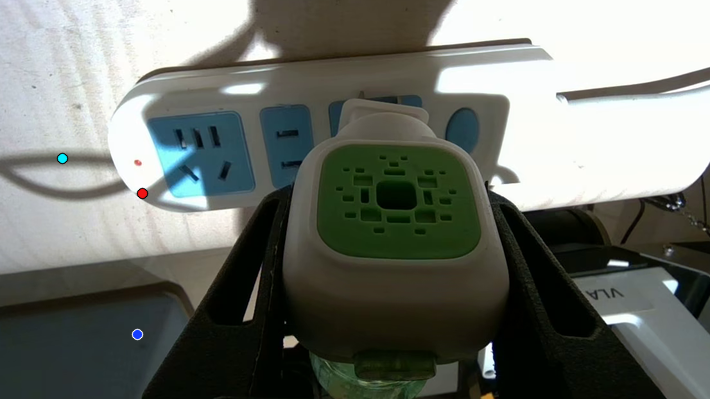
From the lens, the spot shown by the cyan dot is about 18.8 cm away.
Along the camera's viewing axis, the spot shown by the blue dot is 118.0 cm out.
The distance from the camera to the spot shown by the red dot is 16.7 cm.
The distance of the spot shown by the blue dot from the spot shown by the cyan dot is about 118.3 cm.
